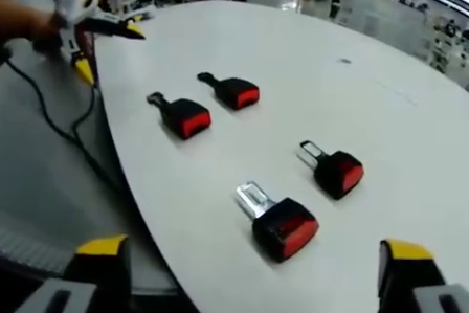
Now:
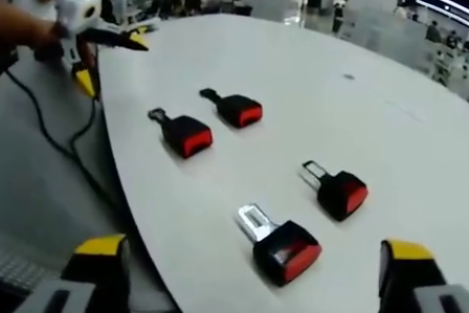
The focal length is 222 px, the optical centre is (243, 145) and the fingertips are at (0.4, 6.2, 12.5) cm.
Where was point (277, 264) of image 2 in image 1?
[276, 240]
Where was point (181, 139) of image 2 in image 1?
[180, 121]
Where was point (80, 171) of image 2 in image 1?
[82, 154]
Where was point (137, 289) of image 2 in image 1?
[138, 268]
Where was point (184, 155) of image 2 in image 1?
[183, 136]
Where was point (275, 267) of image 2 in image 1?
[274, 243]
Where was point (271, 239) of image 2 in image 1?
[270, 216]
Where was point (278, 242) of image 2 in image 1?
[277, 219]
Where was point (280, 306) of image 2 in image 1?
[279, 283]
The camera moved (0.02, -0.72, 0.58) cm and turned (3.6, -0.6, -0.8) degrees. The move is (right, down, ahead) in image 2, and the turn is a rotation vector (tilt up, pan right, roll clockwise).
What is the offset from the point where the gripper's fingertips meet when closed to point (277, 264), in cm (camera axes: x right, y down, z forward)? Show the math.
In image 1: (276, 240)
Lens distortion: too large to triangulate
Estimated depth ≈ 16.2 cm
Right of the camera ≈ 2.8 cm
Down from the camera ≈ 9.8 cm
Offset = (right, down, depth) − fingertips = (2.8, 9.8, 16.2) − (0.4, 6.2, 12.5) = (2.4, 3.6, 3.7) cm
Between the fingers? no
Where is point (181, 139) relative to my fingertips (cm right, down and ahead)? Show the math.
In image 1: (180, 121)
Lens distortion: small
With the camera's turn undone = (180, 121) rotated by (-3.6, 0.6, 0.8) degrees = (183, 134)
Shift in y = 134 − 139 = -5 px, too small to triangulate
Estimated depth ≈ 27.6 cm
Right of the camera ≈ -8.0 cm
Down from the camera ≈ -0.7 cm
Offset = (right, down, depth) − fingertips = (-8.0, -0.7, 27.6) − (0.4, 6.2, 12.5) = (-8.4, -6.9, 15.1) cm
Between the fingers? no
